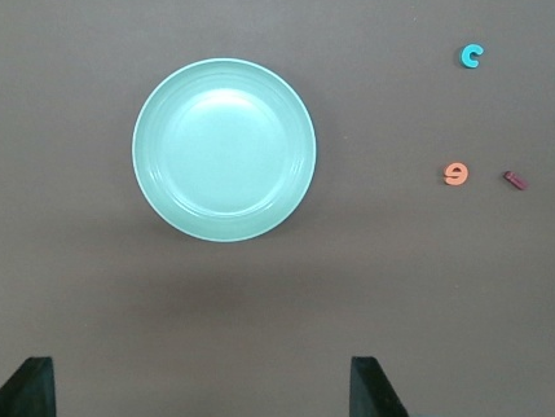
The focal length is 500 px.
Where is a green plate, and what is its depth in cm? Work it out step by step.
Location: (224, 149)
Edge pixels: (132, 150), (316, 150)
Span in the image = 316 − 132 = 184 px
Real span ≈ 19.7 cm
Depth = focal length × real span / span in the image = 500 × 19.7 / 184 = 53.5 cm
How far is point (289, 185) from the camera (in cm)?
55.3
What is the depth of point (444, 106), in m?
0.557
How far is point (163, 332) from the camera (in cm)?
59.2
